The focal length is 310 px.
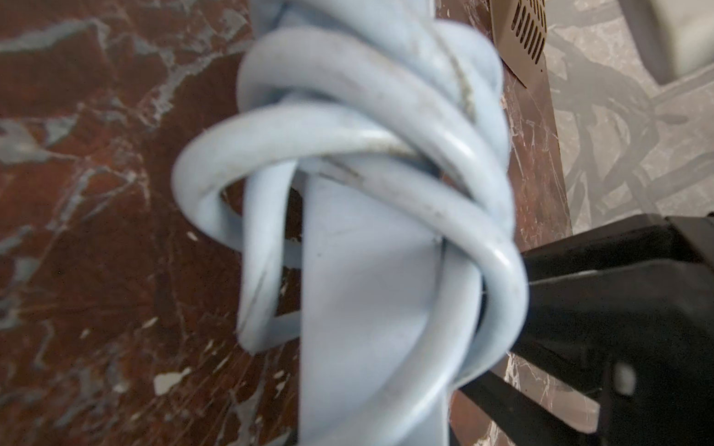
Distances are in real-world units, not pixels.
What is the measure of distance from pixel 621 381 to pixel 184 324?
0.114m

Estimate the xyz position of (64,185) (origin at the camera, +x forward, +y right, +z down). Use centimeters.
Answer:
(7.5, -6.7, -0.8)

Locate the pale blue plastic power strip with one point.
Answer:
(362, 348)

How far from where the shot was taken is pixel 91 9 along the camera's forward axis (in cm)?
8.3

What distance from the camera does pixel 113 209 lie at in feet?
0.263

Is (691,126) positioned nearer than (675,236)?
No

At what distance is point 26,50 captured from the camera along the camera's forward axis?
0.243ft

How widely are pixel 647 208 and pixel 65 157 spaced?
57.5 cm

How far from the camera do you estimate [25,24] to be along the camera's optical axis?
0.245 feet

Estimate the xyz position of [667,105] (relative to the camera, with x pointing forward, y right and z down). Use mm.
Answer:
(380, 396, -140)

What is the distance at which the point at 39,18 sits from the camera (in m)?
0.076

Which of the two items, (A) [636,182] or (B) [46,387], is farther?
(A) [636,182]

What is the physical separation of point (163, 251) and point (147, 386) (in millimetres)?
32

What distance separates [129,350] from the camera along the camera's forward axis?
7.8 cm

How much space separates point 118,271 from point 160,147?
3.3 centimetres

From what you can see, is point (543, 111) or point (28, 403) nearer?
point (28, 403)

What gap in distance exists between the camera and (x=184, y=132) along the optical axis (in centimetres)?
9.4

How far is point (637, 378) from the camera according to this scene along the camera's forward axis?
0.219 feet
